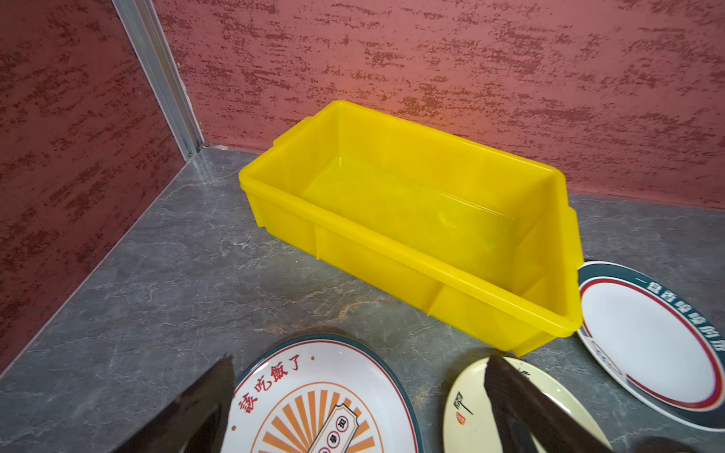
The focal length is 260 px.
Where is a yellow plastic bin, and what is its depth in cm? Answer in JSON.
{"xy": [446, 219], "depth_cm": 40.6}
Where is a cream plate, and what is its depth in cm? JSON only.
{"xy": [469, 425], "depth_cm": 24.0}
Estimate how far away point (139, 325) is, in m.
0.274
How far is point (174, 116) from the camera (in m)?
0.458
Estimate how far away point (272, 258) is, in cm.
34.3
